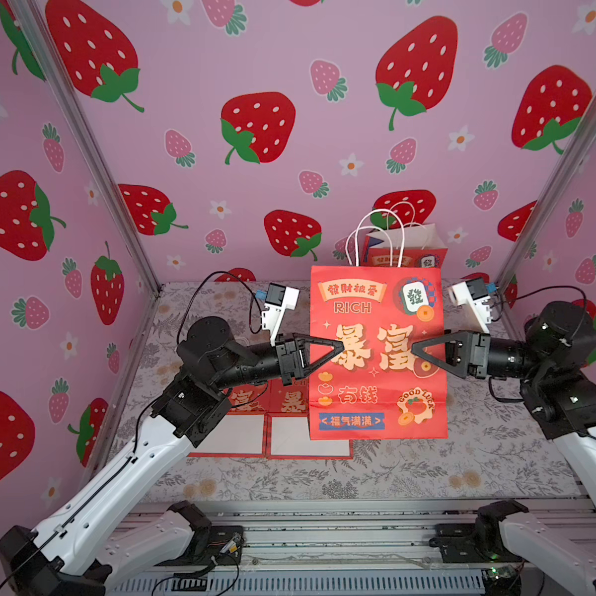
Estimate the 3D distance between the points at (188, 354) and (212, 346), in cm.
3.1
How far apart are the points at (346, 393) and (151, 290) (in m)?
0.954
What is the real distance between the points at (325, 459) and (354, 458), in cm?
7.1
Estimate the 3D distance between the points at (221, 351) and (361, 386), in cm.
21.8
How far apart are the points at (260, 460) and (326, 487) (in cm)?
16.8
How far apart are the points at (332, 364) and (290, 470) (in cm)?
42.0
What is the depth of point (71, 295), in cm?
84.4
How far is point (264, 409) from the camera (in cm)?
94.8
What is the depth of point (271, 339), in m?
0.527
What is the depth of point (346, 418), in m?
0.545
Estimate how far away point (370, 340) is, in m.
0.566
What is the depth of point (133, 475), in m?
0.438
